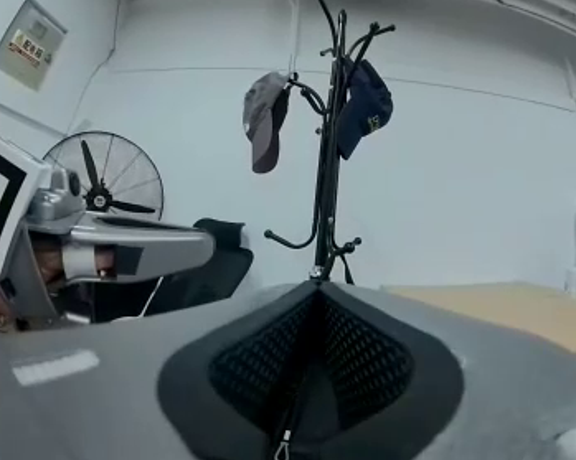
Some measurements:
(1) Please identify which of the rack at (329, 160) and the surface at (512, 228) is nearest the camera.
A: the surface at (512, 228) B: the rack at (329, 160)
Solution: B
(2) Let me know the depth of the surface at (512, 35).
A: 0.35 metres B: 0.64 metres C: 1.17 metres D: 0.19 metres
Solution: C
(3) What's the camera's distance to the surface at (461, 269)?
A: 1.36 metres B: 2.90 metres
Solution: A
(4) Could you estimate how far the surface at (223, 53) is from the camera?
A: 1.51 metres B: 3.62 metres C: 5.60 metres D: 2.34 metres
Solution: A
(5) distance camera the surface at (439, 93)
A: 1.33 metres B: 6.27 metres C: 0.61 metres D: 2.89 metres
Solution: A
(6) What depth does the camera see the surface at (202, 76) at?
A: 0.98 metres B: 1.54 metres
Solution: B
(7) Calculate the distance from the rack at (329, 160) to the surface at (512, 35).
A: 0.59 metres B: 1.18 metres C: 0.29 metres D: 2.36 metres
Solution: D
